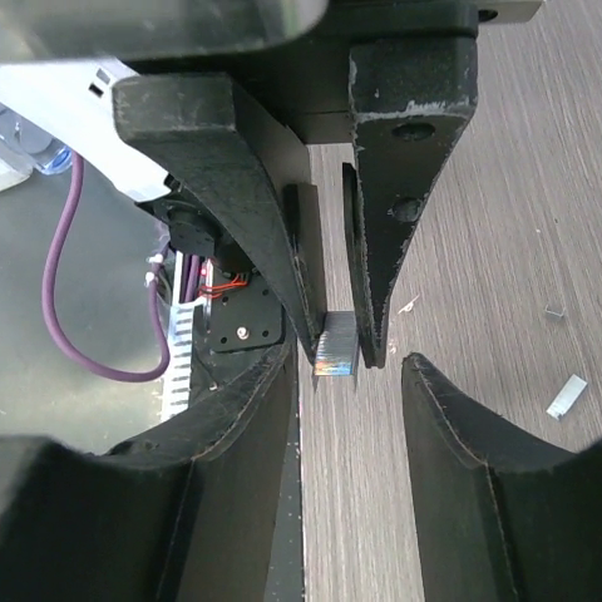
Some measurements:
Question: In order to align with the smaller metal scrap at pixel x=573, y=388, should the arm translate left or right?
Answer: The answer is right.

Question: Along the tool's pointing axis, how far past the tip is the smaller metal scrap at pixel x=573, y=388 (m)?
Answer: That'd be 0.098 m.

